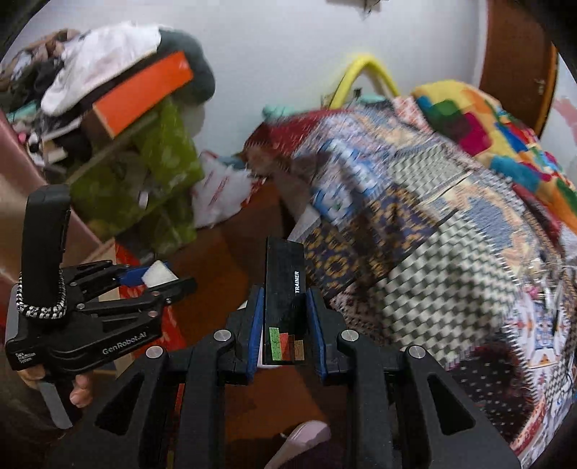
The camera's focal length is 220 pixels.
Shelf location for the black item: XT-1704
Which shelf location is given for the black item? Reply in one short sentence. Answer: The shelf location is XT-1704.
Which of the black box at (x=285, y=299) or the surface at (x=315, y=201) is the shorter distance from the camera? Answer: the black box at (x=285, y=299)
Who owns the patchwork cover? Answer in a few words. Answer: Can't tell from the photo.
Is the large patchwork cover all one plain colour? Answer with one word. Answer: No
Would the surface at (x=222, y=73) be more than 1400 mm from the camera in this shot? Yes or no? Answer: no
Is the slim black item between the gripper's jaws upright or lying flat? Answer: It is being held upright.
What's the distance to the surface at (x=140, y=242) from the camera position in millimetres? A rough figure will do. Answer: around 776 mm
